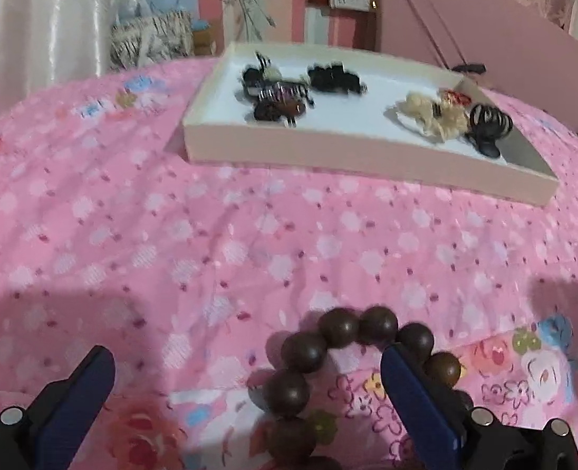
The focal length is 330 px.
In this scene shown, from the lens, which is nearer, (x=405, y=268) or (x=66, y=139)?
(x=405, y=268)

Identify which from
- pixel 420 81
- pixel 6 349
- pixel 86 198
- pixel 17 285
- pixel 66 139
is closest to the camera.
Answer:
pixel 6 349

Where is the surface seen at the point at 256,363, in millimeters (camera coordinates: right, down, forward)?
(-13, 55, 133)

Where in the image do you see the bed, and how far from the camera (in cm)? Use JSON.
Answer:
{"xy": [141, 248], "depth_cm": 17.0}

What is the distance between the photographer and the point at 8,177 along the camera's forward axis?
197 mm

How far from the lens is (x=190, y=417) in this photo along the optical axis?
0.112m

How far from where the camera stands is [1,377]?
0.103 metres

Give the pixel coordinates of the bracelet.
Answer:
(357, 410)

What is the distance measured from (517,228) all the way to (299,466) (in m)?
0.231

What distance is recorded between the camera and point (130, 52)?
2.007 feet

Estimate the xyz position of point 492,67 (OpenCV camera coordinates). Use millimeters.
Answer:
(854, -685, 1009)

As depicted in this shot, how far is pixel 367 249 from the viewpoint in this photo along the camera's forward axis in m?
0.185

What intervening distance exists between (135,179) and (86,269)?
8.1 centimetres

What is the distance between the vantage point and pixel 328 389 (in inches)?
5.02

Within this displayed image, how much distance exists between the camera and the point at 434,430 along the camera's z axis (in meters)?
0.067

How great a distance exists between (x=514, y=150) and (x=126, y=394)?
0.394m

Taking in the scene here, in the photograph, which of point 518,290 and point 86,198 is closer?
point 518,290

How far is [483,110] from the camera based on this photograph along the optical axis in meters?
0.271

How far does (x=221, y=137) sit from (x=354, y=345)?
0.515 ft
